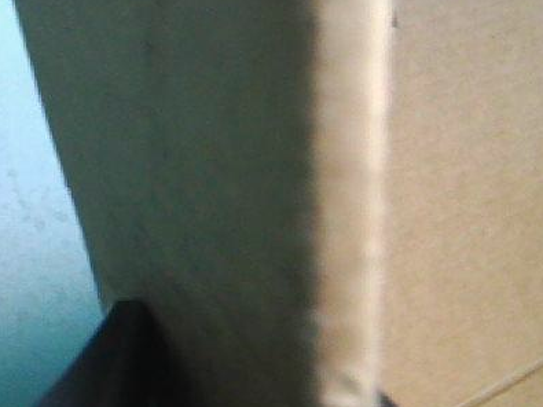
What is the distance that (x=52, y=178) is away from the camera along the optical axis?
335mm

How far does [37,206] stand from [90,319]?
0.200 feet

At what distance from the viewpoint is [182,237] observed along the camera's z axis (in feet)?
0.285

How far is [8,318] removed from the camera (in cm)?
30.2

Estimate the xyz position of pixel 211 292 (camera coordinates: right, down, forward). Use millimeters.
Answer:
(-7, 11, 83)

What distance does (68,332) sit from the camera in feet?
1.023

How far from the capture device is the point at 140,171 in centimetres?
9.4

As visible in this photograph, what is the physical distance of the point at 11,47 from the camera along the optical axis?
0.349m

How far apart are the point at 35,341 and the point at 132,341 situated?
0.227 m

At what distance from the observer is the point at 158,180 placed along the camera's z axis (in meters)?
0.089

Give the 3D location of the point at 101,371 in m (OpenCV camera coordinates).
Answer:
(-0.023, 0.022, 0.090)

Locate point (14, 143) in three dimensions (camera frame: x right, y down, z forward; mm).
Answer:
(-129, -30, 331)

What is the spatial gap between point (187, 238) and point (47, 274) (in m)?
0.251

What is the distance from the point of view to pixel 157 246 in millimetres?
96

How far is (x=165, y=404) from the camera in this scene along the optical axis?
0.379ft

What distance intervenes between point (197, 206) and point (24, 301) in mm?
254
